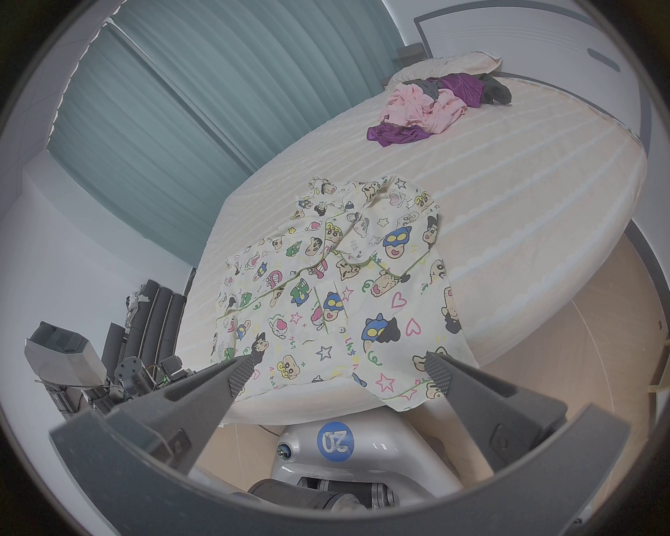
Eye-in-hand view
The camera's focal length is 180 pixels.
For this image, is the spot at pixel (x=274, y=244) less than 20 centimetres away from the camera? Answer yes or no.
no
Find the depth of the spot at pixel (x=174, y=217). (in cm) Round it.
157
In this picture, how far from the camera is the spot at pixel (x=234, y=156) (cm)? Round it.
134
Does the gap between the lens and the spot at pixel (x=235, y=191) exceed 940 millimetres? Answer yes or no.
yes
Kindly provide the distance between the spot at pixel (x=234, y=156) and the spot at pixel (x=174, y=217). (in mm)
1023
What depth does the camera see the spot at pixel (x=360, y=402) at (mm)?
226
